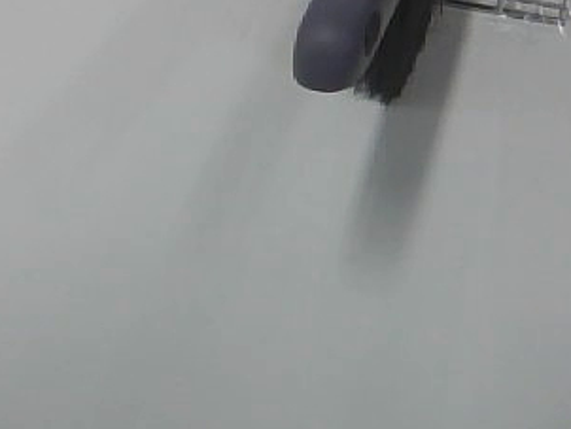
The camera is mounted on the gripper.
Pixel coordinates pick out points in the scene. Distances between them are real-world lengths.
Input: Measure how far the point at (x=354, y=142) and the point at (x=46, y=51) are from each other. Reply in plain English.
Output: Around 18.0 cm.
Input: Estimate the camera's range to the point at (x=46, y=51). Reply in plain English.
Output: I'd estimate 52.7 cm.
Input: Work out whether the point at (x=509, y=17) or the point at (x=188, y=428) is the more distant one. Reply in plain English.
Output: The point at (x=509, y=17) is deeper.
